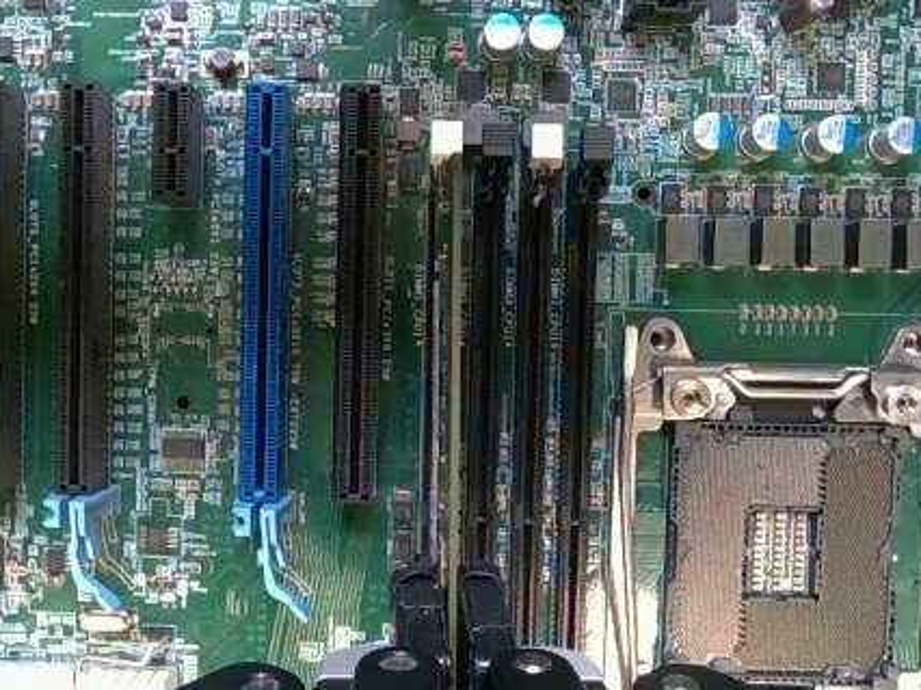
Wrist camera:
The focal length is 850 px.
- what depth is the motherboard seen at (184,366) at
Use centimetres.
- Maybe 19.4cm.
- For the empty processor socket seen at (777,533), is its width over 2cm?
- Yes.
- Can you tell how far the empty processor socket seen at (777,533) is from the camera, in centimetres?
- The empty processor socket seen at (777,533) sits about 18.9cm away.
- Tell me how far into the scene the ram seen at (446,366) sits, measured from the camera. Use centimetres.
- Roughly 19.0cm.
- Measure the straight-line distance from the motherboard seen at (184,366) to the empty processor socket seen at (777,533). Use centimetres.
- The distance is about 13.8cm.
